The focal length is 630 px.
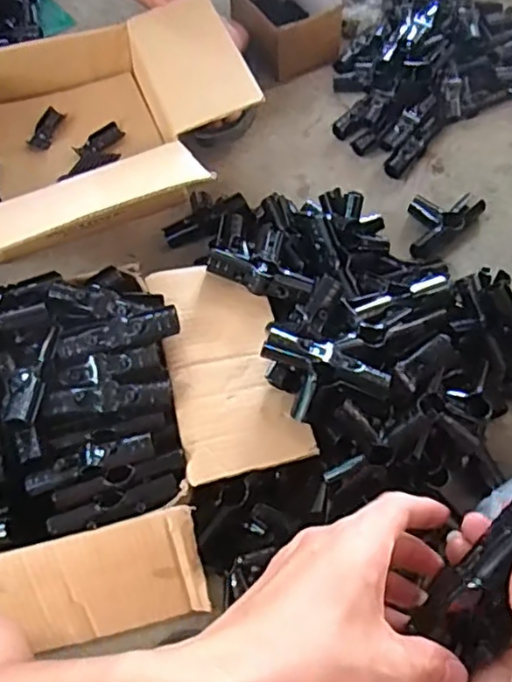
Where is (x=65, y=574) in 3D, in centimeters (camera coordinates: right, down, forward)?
(-19.2, 23.5, 63.8)

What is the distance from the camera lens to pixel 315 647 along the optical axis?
257 mm

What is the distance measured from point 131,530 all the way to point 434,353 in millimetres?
362

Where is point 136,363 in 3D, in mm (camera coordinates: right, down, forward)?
(-127, 24, 673)

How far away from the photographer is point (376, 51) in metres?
1.111

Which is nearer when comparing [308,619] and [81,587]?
[308,619]

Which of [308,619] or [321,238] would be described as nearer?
[308,619]

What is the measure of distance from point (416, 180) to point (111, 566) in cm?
72.7

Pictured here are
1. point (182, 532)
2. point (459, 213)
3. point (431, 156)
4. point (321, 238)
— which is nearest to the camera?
point (182, 532)

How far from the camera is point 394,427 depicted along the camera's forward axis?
65.0cm

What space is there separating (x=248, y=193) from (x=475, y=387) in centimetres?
46.0

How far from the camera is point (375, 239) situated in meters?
0.870

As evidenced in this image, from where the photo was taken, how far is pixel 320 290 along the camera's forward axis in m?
0.689

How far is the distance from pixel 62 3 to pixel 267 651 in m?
1.395

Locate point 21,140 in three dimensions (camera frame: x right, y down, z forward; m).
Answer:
(-0.370, -0.316, 0.973)

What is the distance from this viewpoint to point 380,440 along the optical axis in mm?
646

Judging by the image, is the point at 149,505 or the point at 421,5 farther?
the point at 421,5

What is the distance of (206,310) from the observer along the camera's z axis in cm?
73.4

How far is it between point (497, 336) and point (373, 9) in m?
0.737

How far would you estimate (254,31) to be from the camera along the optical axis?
1.062m

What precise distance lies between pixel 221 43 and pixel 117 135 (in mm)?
226

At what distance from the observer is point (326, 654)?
0.841 ft

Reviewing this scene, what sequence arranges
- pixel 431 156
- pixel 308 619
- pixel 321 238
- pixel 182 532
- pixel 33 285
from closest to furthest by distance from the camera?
pixel 308 619 → pixel 182 532 → pixel 33 285 → pixel 321 238 → pixel 431 156
